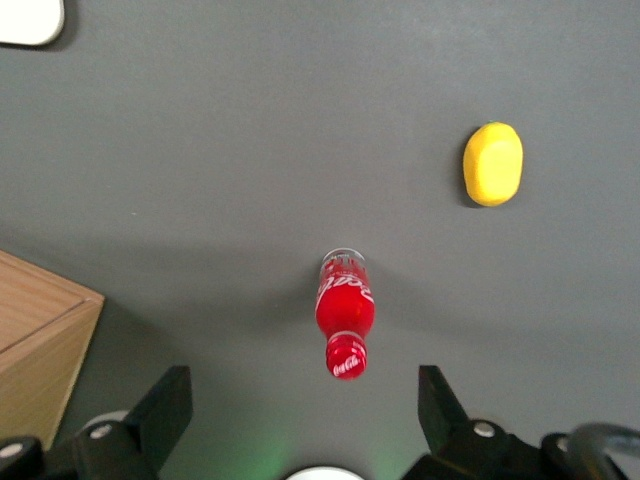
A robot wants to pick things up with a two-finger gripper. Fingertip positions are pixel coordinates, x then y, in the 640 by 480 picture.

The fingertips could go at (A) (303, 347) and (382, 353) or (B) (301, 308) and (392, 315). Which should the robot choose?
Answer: A

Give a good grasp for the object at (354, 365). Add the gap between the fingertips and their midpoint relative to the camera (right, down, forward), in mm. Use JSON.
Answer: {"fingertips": [[310, 345], [378, 338]], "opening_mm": 50, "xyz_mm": [14, 74, 282]}

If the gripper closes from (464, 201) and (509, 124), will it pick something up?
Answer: Yes

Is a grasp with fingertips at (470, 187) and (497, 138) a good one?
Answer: No

